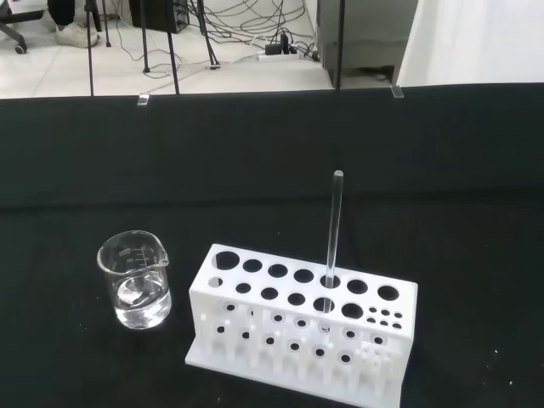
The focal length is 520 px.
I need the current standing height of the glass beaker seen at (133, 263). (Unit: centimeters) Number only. 9.8
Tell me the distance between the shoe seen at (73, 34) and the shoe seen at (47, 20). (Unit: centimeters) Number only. 35.3
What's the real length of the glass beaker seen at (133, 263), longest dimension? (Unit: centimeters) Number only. 11.2
